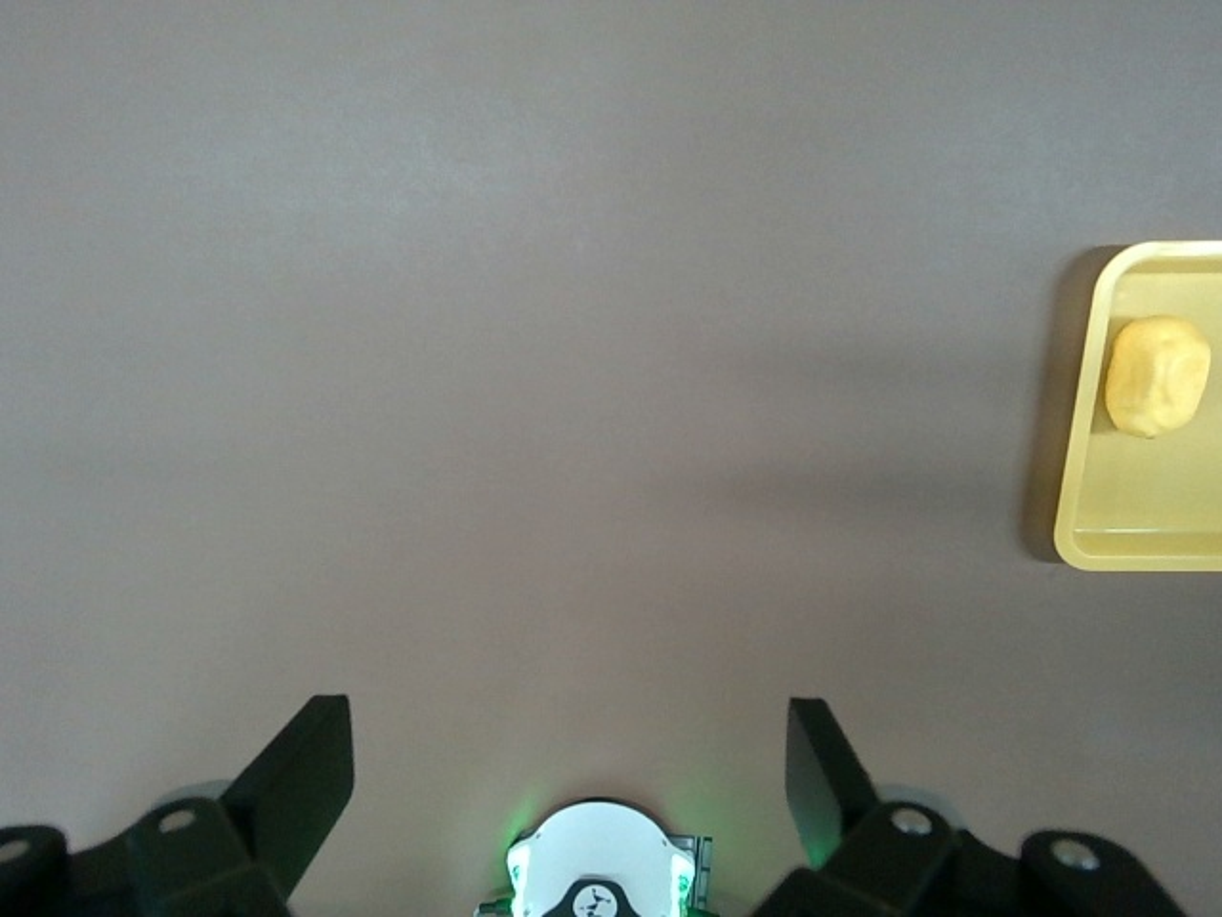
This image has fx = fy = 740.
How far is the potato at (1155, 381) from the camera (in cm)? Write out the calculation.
True size ≈ 9.2 cm
Edge pixels: (1145, 437), (1169, 315)
Apparent size = sqrt((1169 - 1145)^2 + (437 - 315)^2) = 124 px
Distance = focal length * true size / apparent size = 740 * 9.2 / 124 = 54.9 cm
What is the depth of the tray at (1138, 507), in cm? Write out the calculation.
True size ≈ 25.9 cm
Edge pixels: (1137, 245), (1137, 570)
Apparent size = 570 - 245 = 325 px
Distance = focal length * true size / apparent size = 740 * 25.9 / 325 = 59.0 cm
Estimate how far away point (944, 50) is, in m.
0.530
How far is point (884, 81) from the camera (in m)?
0.537
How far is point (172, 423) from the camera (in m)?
0.635
